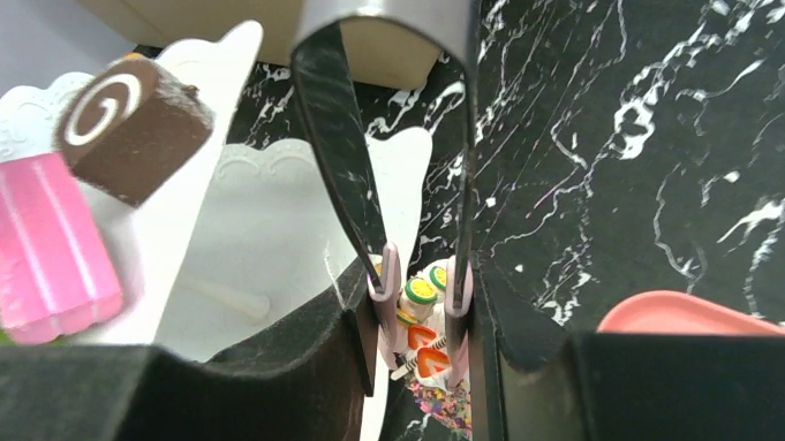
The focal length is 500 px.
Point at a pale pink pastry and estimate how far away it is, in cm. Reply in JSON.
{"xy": [52, 278], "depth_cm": 17.4}
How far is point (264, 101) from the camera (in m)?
0.443
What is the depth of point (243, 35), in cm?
23.2
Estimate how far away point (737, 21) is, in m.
0.312
